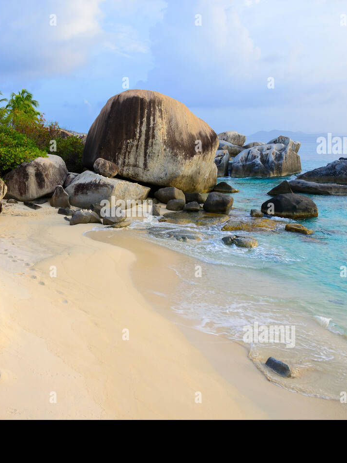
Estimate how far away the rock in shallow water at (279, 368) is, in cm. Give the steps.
Opposite edges: (267, 359), (291, 375)
Actual size ≈ 36.2 cm
Size in the image = √((291 - 267)² + (375 - 359)²) = 29 px
Focal length ≈ 370 px
Distance = focal length × actual size / size in the image = 370 × 36.2 / 29 = 461.9 cm
